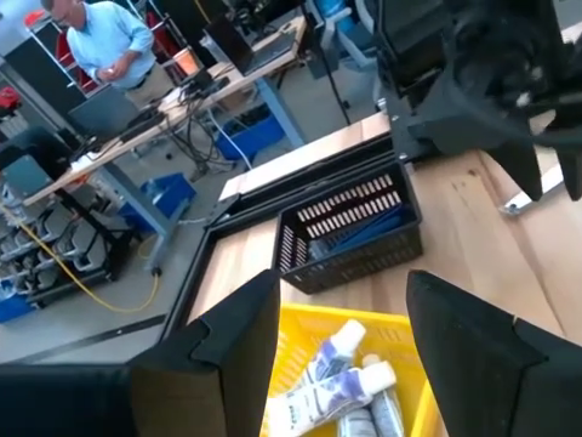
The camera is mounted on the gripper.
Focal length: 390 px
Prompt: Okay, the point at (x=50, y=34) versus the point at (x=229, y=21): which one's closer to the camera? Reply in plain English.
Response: That's the point at (x=229, y=21).

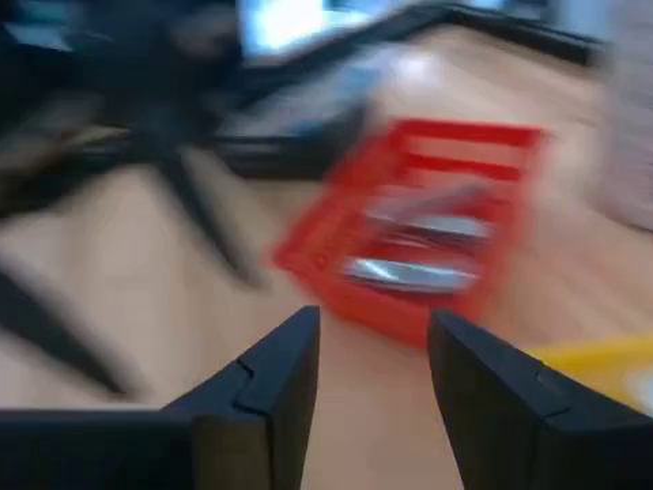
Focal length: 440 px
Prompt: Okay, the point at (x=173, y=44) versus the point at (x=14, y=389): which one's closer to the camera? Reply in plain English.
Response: That's the point at (x=173, y=44).

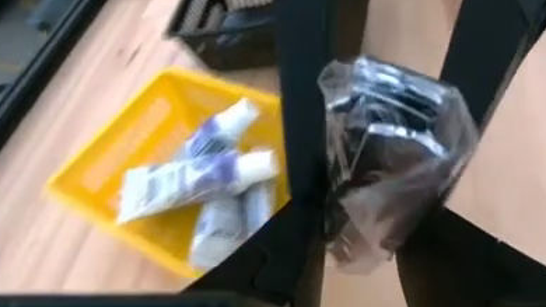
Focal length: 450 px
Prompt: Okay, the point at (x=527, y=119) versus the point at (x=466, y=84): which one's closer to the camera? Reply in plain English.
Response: That's the point at (x=466, y=84).

